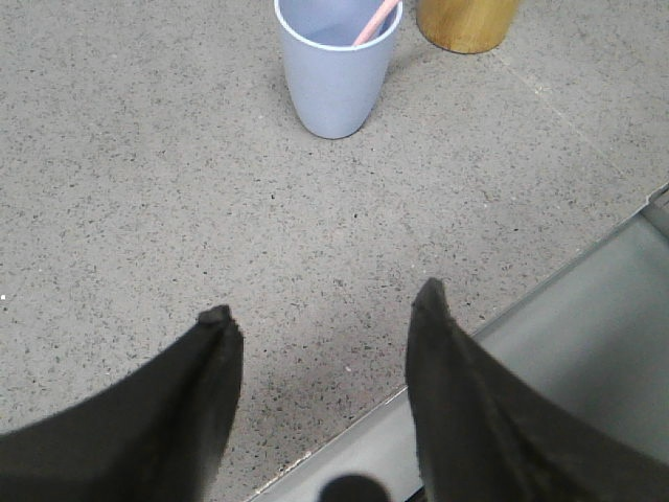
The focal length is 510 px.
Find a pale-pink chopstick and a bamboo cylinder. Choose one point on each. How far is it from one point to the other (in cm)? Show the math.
Pale-pink chopstick: pixel (366, 36), depth ≈ 32.7 cm
Bamboo cylinder: pixel (467, 26), depth ≈ 41.7 cm
Offset in the image plane ≈ 9.7 cm
Depth offset = 41.7 - 32.7 = 9.0 cm
Distance = √(offset in the image plane² + depth offset²) = √(9.7² + 9.0²) = 13.2 cm
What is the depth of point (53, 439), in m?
0.066
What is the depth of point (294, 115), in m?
0.407
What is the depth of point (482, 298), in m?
0.345
